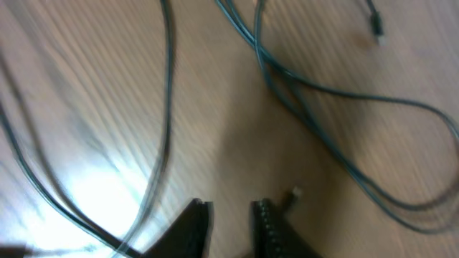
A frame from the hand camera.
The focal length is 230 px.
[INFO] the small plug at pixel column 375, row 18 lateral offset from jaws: 160 mm to the right
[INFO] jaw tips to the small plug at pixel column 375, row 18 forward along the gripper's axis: 214 mm
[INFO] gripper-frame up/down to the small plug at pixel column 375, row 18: 70 mm up
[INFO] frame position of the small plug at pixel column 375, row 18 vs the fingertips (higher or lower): higher
